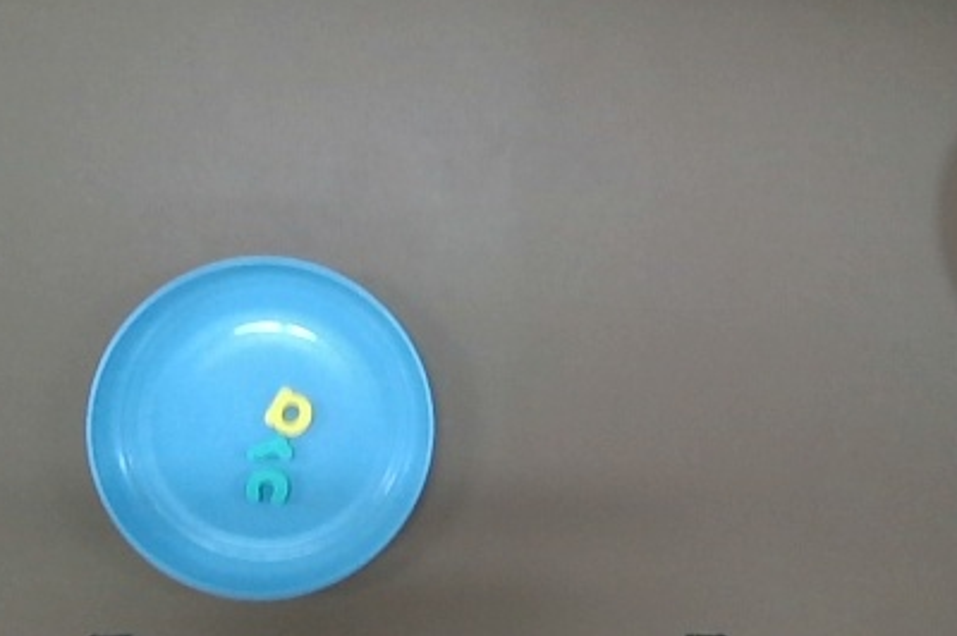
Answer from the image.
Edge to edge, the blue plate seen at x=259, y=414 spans 19.6 centimetres.
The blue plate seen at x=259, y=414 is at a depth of 55.0 centimetres.
